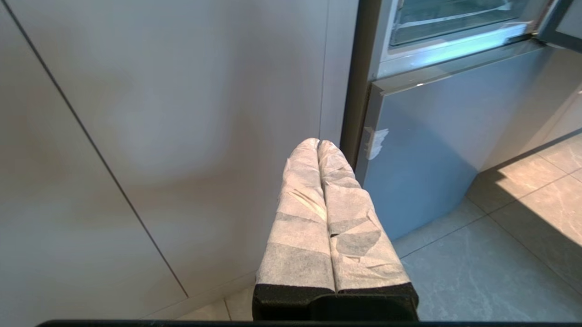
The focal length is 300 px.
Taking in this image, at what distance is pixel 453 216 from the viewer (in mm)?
1362

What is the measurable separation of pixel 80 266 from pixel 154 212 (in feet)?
0.673

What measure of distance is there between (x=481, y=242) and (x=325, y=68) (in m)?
1.134

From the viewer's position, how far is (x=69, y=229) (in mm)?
577

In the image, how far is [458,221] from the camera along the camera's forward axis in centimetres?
134.4

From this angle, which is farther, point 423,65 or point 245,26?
point 423,65

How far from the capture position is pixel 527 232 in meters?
1.311

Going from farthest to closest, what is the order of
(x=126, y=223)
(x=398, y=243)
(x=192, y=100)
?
(x=398, y=243)
(x=126, y=223)
(x=192, y=100)

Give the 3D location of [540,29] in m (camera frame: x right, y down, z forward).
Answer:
(0.674, -0.363, 0.805)

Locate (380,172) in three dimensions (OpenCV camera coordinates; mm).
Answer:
(249, 26, 832)

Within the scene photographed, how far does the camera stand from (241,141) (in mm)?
641

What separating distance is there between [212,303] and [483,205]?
1.291 meters

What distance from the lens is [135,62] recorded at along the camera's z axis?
1.462ft

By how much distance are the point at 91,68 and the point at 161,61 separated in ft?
0.309

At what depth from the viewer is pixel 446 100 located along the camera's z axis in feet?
2.468

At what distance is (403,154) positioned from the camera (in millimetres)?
827

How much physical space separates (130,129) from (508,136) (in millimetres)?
1447

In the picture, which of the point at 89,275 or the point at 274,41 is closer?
the point at 274,41

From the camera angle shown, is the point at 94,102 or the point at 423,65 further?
the point at 423,65

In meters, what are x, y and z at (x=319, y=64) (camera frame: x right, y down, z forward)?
(0.058, -0.202, 0.612)

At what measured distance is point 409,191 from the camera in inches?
39.57

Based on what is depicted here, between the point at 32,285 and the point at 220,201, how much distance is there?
1.379 ft

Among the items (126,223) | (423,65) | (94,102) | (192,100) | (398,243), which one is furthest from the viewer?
(398,243)
